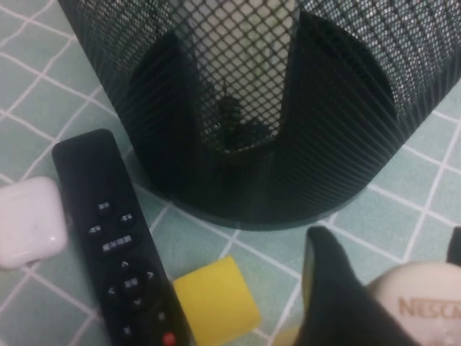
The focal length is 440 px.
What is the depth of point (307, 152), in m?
0.210
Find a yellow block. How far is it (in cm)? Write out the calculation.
Location: (217, 300)
Edge pixels: (186, 317), (248, 290)
Span in pixels = √((248 - 186)² + (317 - 290)²) = 68 px
True span ≈ 3.7 cm
Depth = focal length · true span / span in pixels = 440 · 3.7 / 68 = 23.9 cm
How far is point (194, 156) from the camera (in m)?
0.222
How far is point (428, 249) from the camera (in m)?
0.287
